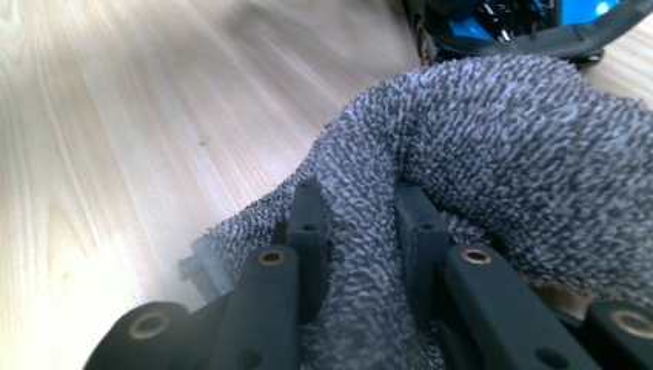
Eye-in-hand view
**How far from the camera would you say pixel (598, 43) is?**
3.9 in

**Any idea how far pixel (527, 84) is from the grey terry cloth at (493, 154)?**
0.8 in

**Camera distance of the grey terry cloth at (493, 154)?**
3.3 in

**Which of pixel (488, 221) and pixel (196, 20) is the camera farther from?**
Pixel (196, 20)

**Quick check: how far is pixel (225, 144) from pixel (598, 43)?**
5.6 in

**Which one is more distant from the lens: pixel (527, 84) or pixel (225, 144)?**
Pixel (225, 144)

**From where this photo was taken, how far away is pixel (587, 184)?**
2.9 in

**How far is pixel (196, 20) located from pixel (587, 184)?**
8.5 in

